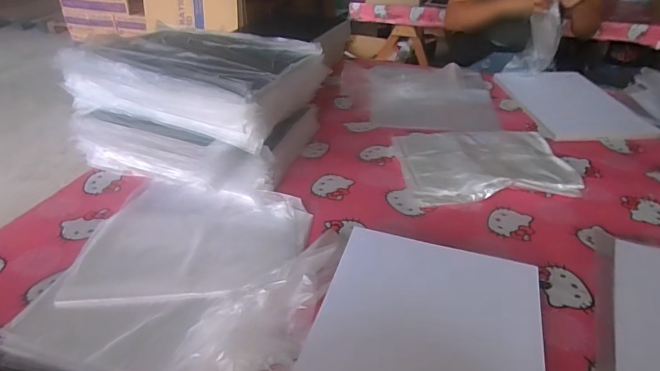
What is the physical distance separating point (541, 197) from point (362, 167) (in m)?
0.347

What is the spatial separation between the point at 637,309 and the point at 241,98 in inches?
24.36

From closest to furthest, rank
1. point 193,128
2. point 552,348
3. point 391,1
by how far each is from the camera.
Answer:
1. point 552,348
2. point 193,128
3. point 391,1

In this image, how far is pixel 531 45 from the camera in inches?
48.89

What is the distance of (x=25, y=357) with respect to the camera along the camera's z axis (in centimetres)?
52.4

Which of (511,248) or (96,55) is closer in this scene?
(511,248)

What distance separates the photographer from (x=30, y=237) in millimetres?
712

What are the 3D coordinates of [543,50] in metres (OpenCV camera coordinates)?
(0.641, -0.405, 1.296)

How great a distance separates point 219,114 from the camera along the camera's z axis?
0.693 metres

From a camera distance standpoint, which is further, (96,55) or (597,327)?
(96,55)

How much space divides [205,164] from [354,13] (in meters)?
1.914

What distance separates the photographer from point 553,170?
2.802 feet

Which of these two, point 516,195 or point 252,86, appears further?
point 516,195

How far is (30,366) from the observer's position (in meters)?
0.515

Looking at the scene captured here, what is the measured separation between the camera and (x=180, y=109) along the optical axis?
2.401ft

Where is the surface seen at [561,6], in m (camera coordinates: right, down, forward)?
(0.681, -0.528, 1.271)

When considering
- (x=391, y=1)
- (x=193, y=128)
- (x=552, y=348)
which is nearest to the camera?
(x=552, y=348)

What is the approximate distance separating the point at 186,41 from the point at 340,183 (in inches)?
17.39

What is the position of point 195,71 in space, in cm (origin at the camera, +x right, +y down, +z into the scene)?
(-23.7, -20.1, 76.2)

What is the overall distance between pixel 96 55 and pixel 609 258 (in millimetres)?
924

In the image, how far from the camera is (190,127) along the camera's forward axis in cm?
73.0

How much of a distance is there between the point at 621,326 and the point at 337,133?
26.23 inches

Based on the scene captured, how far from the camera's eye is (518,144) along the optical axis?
948 mm
